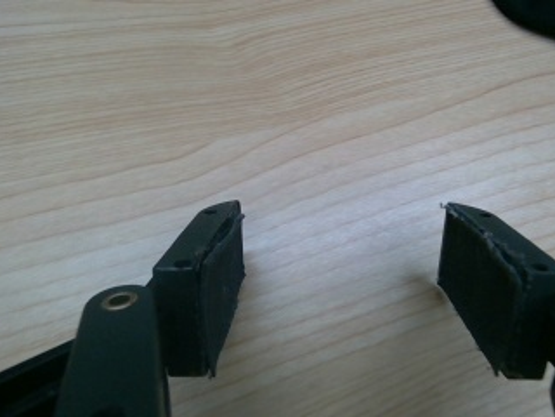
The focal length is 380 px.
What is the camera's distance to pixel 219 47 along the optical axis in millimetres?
154

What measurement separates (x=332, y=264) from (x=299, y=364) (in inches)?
1.12

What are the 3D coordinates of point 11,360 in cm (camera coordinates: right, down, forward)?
(-6.5, 3.7, 9.7)

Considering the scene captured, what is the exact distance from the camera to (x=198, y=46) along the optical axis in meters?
0.155

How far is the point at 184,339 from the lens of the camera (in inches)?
2.68

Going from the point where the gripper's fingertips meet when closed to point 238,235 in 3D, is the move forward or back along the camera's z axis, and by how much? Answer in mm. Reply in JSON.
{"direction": "back", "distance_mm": 24}

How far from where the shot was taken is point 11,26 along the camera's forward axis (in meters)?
0.160

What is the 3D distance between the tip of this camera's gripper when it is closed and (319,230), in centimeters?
0.7

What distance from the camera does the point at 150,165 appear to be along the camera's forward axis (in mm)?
125

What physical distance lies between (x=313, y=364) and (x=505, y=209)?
79mm

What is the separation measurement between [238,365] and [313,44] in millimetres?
126

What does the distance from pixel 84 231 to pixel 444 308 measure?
10.6 cm

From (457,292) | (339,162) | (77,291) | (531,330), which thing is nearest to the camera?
(531,330)

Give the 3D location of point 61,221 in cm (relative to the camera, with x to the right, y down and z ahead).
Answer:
(-6.4, 0.4, 11.6)

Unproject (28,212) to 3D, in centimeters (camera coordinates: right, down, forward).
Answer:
(-7.4, 0.1, 11.8)

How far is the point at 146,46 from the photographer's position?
154mm

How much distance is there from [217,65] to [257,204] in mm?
65

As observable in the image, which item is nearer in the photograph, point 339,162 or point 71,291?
point 71,291

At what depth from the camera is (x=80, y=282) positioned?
0.350ft

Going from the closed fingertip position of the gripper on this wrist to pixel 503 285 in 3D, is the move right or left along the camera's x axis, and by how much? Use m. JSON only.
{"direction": "right", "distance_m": 0.022}

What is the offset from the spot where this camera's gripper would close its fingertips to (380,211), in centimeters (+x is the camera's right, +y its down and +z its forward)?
(1.3, -0.6, 0.5)

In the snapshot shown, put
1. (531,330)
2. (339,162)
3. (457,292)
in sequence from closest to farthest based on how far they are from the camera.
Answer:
(531,330) → (457,292) → (339,162)

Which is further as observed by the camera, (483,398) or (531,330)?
(483,398)

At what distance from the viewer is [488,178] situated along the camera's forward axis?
0.122 m

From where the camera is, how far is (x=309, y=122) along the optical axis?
0.441 feet

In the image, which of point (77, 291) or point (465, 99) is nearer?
point (77, 291)

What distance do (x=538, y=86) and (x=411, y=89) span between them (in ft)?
0.176
